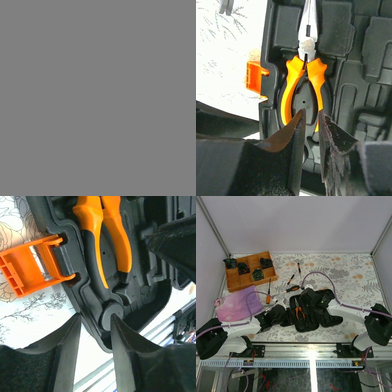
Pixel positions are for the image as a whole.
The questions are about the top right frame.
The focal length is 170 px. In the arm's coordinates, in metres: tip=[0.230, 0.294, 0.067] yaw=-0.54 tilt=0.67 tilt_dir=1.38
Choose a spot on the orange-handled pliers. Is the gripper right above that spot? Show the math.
Orange-handled pliers: pixel (316, 72)
Going straight down, the gripper lands at: (320, 102)
Gap right in the image ~ -0.003 m
Gap up in the image ~ 0.031 m
Image right, in the arm's axes = (cos(yaw), sin(yaw)) = (cos(-0.54), sin(-0.54)) = (0.858, -0.514)
Image up, in the arm's axes = (-sin(yaw), cos(yaw)) = (0.514, 0.858)
Move = gap right * image right + gap up * image up = -0.003 * (0.858, -0.514) + 0.031 * (0.514, 0.858) = (0.013, 0.028) m
Goal = tip + move = (0.230, 0.294) + (0.013, 0.028) = (0.243, 0.322) m
Distance to move = sqrt(0.013**2 + 0.028**2) = 0.031 m
Lined up (within 0.02 m)? 0.031 >= 0.02, so no
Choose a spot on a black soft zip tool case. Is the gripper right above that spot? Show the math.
Black soft zip tool case: pixel (382, 50)
Going straight down, the gripper lands at: (320, 102)
Gap right in the image ~ 0.056 m
Gap up in the image ~ 0.053 m
Image right, in the arm's axes = (cos(yaw), sin(yaw)) = (cos(-0.54), sin(-0.54)) = (0.858, -0.514)
Image up, in the arm's axes = (-sin(yaw), cos(yaw)) = (0.514, 0.858)
Move = gap right * image right + gap up * image up = 0.056 * (0.858, -0.514) + 0.053 * (0.514, 0.858) = (0.075, 0.017) m
Goal = tip + move = (0.230, 0.294) + (0.075, 0.017) = (0.305, 0.311) m
Distance to move = sqrt(0.075**2 + 0.017**2) = 0.077 m
Lined up (within 0.02 m)? 0.077 >= 0.02, so no
